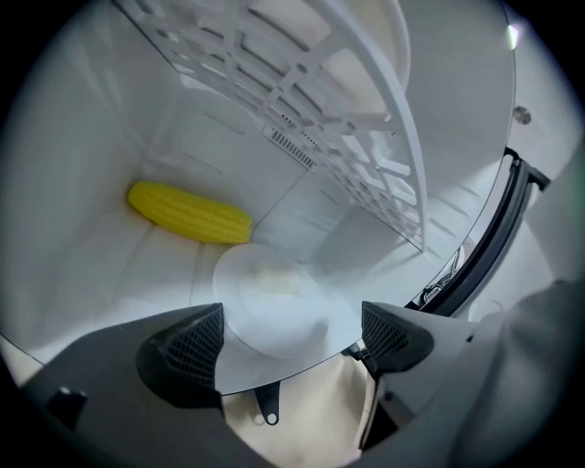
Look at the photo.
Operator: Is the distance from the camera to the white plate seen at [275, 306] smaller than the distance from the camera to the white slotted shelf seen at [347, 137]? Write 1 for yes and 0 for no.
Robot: 0
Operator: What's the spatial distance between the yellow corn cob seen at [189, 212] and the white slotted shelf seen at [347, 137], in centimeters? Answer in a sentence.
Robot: The straight-line distance between the yellow corn cob seen at [189, 212] and the white slotted shelf seen at [347, 137] is 16.0 centimeters.
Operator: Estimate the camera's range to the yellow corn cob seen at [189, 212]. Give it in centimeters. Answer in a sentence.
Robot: Relative to the camera, the yellow corn cob seen at [189, 212] sits at a depth of 12.7 centimeters.
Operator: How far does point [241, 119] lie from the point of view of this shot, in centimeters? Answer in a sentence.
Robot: Point [241, 119] appears at a camera distance of 13.3 centimeters.
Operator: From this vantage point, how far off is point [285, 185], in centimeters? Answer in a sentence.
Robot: The distance from the camera to point [285, 185] is 20.5 centimeters.
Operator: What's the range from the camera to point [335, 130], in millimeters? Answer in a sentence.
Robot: Along the camera's viewing axis, point [335, 130] is 72 millimeters out.
